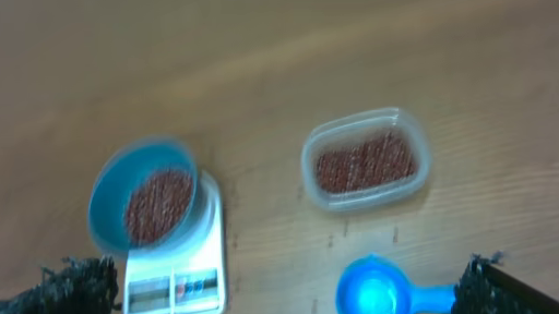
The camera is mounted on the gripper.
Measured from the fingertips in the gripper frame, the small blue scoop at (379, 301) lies 11 centimetres right, 28 centimetres down and 24 centimetres forward.
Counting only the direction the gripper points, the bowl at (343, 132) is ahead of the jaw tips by 40 centimetres.
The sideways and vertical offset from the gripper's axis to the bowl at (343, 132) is 7 centimetres right and 12 centimetres down.
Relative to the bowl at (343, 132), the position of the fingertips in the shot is lower.
